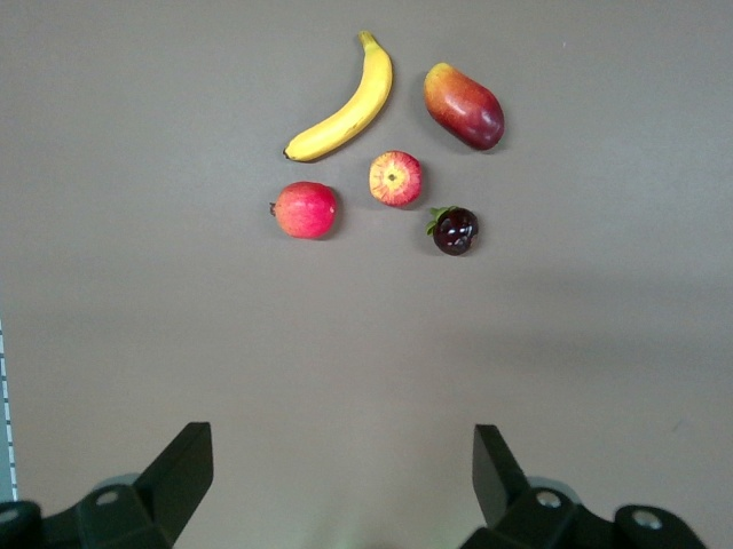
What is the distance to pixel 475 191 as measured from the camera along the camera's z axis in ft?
1.934

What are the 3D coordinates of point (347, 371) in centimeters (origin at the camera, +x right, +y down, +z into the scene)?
(-3.3, 13.5, 65.1)

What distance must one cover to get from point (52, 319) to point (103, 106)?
13.57 inches

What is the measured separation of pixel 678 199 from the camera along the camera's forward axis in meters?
0.558

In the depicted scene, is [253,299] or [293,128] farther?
[253,299]

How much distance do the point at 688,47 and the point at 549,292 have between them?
336 mm

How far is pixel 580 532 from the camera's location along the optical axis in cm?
9.8

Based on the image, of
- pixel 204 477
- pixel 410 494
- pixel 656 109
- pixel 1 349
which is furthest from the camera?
pixel 1 349

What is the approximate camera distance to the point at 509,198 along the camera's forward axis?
58.5 cm

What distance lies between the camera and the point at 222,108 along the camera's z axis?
2.029ft

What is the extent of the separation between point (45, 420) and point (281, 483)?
1.357 ft

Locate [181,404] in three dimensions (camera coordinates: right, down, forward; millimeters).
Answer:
(-297, 197, 697)

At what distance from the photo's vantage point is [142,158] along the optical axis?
2.116 ft

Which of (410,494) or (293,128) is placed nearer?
(293,128)

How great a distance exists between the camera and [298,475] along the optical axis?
0.687m

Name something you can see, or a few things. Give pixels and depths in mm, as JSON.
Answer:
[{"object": "yellow banana", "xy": [347, 109], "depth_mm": 566}, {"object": "dark purple round fruit", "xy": [455, 230], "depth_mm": 551}, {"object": "red-yellow mango", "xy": [464, 105], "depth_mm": 523}, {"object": "plain red round fruit", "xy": [305, 209], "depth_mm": 558}]

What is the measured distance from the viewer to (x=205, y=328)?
2.204 ft

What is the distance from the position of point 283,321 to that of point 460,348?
25.9cm
